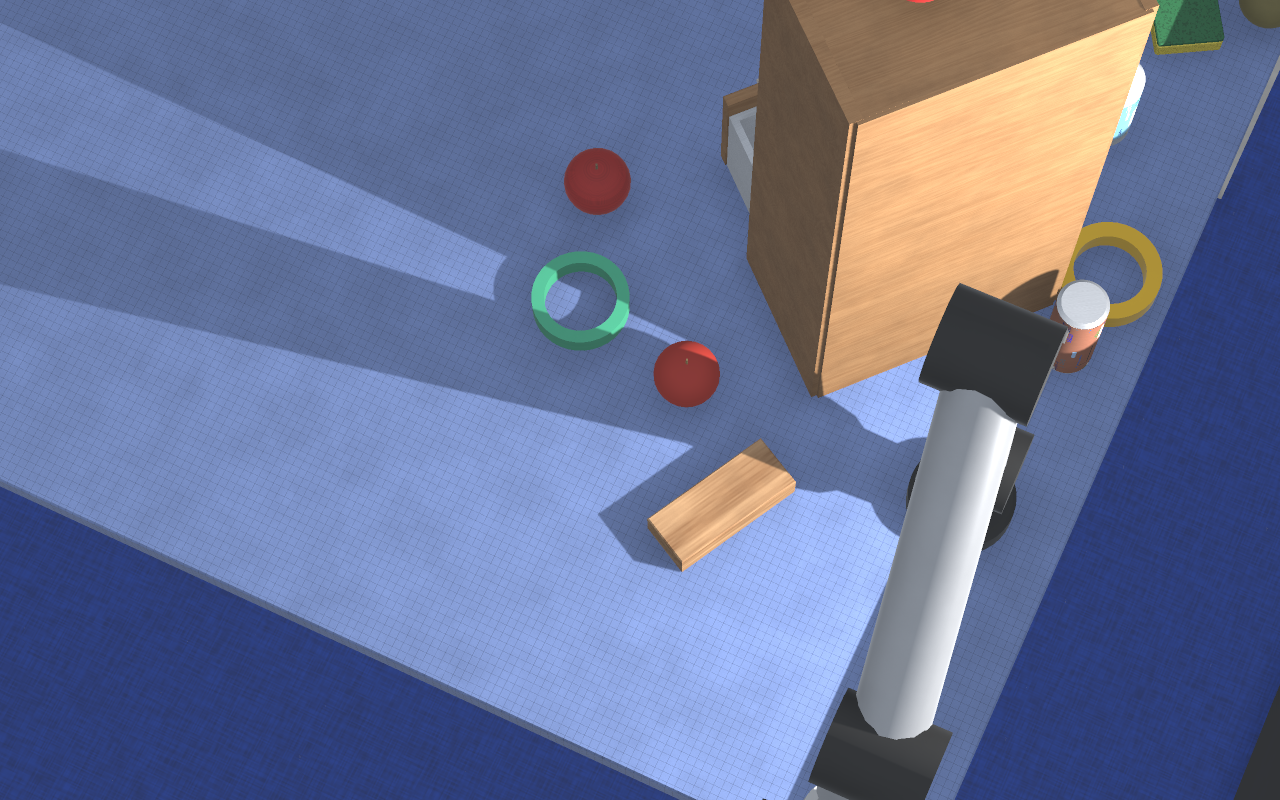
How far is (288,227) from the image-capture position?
2977 mm

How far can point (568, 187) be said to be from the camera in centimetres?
294.0

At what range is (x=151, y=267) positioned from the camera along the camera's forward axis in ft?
9.722

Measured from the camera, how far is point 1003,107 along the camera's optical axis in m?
2.385

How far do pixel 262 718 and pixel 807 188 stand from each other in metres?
1.452

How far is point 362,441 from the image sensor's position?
289.5 centimetres

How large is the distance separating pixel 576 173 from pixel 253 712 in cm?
109.2

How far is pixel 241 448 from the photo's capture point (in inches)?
113.93

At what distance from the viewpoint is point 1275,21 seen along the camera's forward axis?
3005mm

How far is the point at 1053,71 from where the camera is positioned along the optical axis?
2357 millimetres

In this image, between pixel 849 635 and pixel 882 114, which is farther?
pixel 849 635

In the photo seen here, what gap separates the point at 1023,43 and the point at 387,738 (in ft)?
5.502

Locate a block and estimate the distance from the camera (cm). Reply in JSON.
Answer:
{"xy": [721, 505], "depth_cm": 283.3}

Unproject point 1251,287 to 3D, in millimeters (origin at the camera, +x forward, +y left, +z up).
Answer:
(3884, -843, 155)

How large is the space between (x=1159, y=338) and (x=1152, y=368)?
4.6 cm

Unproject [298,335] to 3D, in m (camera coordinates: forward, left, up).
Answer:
(2.936, 0.356, 0.067)

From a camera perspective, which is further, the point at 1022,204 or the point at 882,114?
the point at 1022,204

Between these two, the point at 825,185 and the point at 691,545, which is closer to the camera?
the point at 825,185
